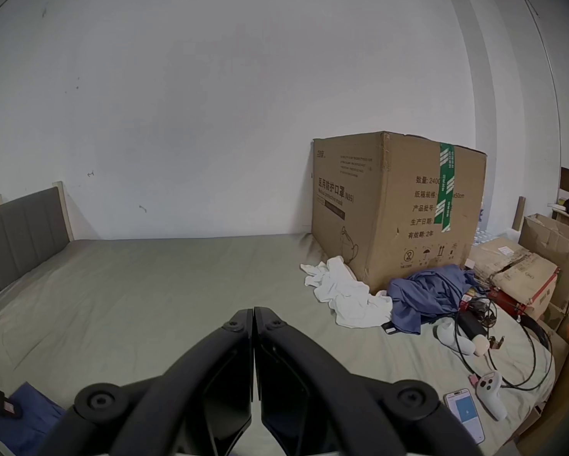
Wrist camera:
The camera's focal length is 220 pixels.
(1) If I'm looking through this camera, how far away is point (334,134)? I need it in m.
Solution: 1.063m
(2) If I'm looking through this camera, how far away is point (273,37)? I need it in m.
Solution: 0.833m
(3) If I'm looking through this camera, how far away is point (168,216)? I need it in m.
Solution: 1.047m
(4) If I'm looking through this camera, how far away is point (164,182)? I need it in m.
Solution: 0.986m
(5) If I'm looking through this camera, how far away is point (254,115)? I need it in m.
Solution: 0.963m
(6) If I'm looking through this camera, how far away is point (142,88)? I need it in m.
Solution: 0.796m
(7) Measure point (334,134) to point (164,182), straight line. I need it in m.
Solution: 0.920m
